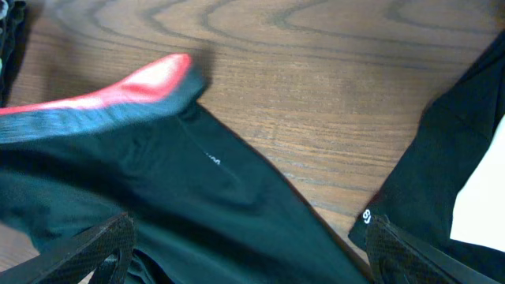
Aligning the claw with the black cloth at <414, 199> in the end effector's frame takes 0.17 meters right and 0.09 meters down.
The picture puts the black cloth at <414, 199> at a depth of 0.26 meters.
